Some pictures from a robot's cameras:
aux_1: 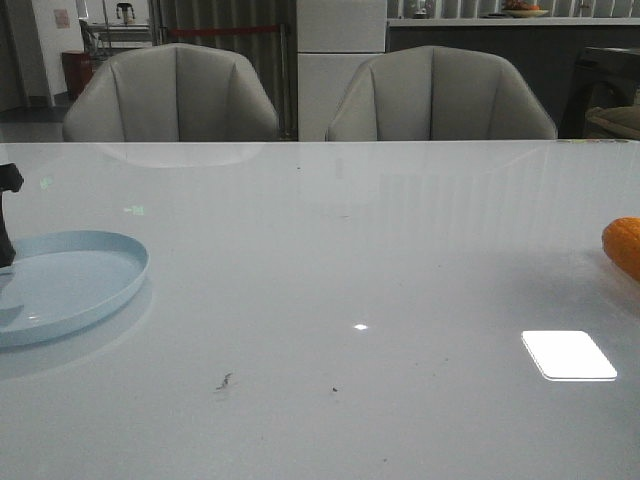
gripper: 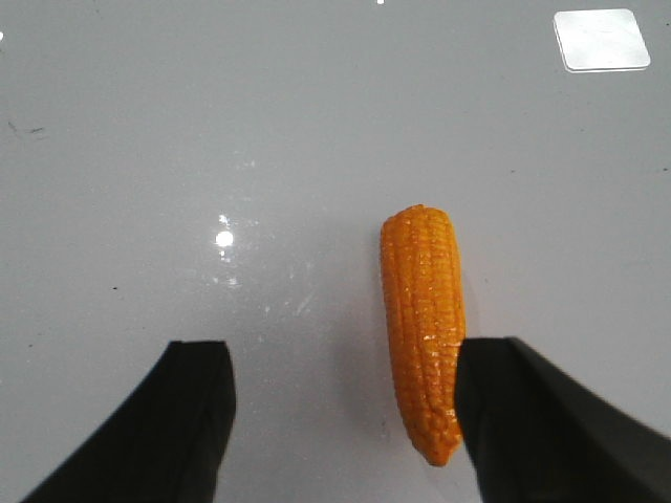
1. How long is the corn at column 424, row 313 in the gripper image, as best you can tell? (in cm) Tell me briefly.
13.5 cm.
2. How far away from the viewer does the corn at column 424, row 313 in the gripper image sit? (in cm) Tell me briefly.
About 26.3 cm from the camera.
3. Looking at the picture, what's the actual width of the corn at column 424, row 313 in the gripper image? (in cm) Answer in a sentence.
I'd put it at 3.9 cm.
